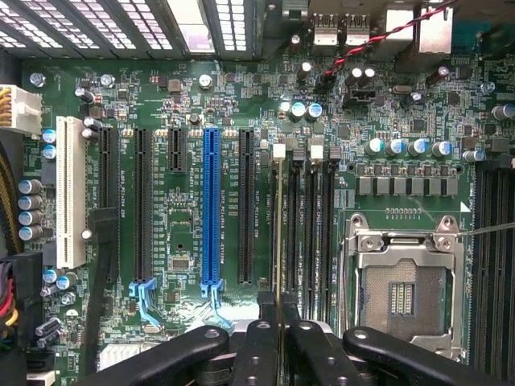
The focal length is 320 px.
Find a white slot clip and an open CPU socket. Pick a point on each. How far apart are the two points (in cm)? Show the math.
White slot clip: pixel (279, 149), depth ~ 17.4 cm
Open CPU socket: pixel (402, 297), depth ~ 19.2 cm
Difference across the image ~ 11.6 cm
Depth difference = 19.2 - 17.4 = 1.8 cm
Straight-line distance = sqrt(difference across the image**2 + depth difference**2) = sqrt(11.6**2 + 1.8**2) = 11.7 cm
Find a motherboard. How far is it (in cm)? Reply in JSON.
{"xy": [185, 241], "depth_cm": 19.2}
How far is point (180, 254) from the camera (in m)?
0.19
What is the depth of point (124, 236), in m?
0.19
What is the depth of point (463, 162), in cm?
19.2
